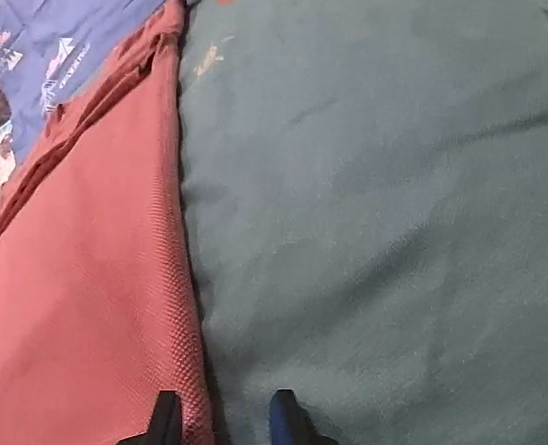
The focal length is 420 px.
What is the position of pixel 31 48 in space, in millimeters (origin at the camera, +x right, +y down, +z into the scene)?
(-750, -601, 1137)

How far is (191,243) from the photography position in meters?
0.18

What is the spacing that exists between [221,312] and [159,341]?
1.03 inches

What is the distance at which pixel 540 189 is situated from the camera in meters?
0.10

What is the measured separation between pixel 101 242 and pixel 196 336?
0.11 meters

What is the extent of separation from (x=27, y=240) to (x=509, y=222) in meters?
0.36

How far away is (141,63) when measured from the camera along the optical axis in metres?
0.36

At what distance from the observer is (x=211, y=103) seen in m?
0.25

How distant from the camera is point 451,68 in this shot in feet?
0.50

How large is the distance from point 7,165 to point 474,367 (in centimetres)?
137.5

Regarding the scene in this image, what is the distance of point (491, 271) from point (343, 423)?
54 millimetres

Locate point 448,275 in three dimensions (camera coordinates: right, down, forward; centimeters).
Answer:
(4.6, 1.2, 10.5)

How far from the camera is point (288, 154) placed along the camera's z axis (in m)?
0.17

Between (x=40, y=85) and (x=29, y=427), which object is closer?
(x=29, y=427)

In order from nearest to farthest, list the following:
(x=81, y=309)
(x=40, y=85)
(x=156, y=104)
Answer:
(x=81, y=309) < (x=156, y=104) < (x=40, y=85)

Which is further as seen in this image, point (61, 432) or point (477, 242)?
point (61, 432)

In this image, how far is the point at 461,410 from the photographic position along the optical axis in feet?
0.28

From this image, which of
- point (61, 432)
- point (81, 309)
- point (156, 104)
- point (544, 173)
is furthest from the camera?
point (156, 104)

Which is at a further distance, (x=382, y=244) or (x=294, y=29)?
(x=294, y=29)

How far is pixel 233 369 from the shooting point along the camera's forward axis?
130 millimetres

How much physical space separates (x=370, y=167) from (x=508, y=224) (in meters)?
0.05

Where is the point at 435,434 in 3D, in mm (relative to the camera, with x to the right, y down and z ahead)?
(39, 47, 85)

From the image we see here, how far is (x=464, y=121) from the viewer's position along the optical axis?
132mm
